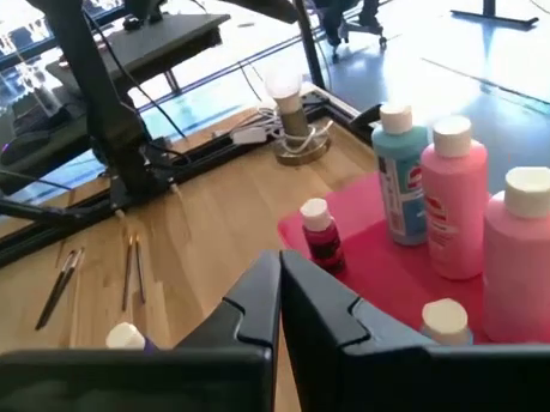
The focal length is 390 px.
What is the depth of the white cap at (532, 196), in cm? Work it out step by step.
True span ≈ 3.1 cm
Opposite edges: (532, 167), (532, 217)
Apparent span = 217 − 167 = 50 px
Distance from the camera = focal length × true span ÷ apparent span = 390 × 3.1 ÷ 50 = 24.2 cm
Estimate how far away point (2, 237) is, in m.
0.735
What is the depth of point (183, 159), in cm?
73.7
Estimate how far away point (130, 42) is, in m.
1.156
